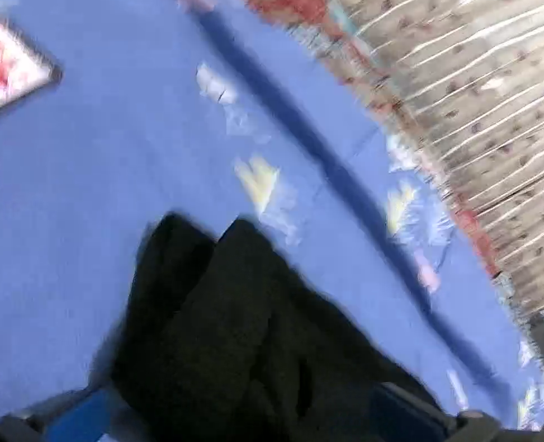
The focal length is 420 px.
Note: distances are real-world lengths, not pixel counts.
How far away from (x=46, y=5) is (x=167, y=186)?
0.218m

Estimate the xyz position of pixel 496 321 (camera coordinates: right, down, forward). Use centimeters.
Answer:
(46.4, 18.8, 75.5)

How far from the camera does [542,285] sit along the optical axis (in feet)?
4.552

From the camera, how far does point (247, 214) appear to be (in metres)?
0.350

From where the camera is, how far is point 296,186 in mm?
499

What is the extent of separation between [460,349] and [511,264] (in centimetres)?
95.2

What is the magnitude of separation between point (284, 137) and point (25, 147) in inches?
16.28

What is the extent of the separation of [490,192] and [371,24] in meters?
0.697

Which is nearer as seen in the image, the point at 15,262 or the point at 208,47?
the point at 15,262

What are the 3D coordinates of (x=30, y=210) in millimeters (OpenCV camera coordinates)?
(-117, -9, 182)

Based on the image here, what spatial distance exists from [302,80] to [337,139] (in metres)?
0.111

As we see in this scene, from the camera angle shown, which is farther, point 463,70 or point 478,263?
point 463,70

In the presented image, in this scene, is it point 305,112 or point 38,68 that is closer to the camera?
point 38,68

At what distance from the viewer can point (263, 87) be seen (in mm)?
597

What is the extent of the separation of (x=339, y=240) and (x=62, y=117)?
362 mm

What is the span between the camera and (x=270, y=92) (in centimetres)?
59.8

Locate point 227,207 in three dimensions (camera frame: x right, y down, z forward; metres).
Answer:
(-0.035, -0.011, 0.332)

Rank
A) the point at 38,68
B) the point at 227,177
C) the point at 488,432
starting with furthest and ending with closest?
1. the point at 227,177
2. the point at 38,68
3. the point at 488,432

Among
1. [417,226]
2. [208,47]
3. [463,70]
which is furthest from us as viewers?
[463,70]

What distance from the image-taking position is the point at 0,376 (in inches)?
4.91

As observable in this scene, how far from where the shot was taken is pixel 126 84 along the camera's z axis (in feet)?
1.070

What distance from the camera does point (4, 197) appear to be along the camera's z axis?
174 mm

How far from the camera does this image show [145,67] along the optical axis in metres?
0.373
